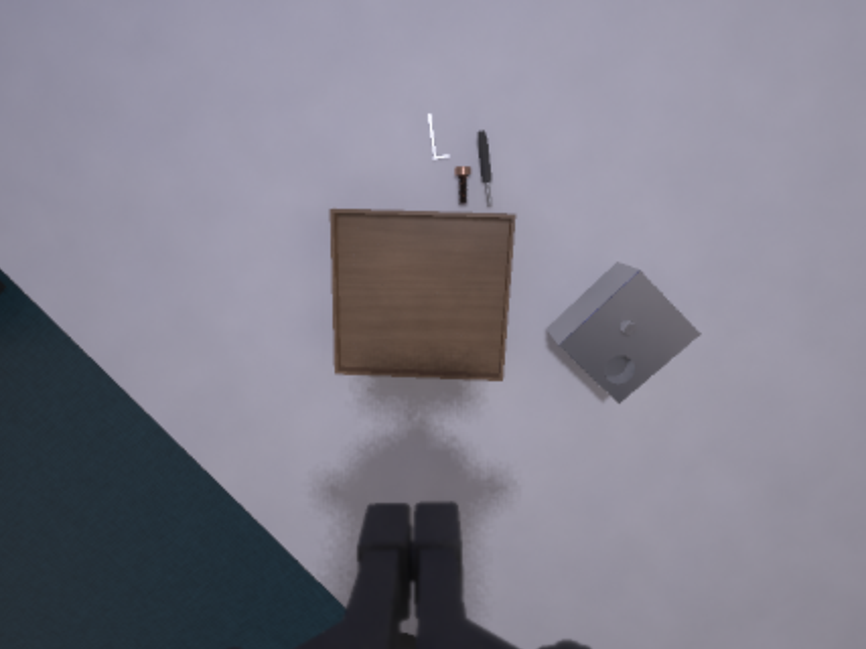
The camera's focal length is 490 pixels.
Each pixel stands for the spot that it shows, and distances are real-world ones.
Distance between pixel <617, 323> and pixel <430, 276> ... 15 centimeters
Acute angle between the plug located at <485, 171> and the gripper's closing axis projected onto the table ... 83 degrees
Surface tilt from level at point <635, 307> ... 0 degrees
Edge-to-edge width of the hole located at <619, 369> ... 2 centimeters
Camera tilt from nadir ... 14 degrees
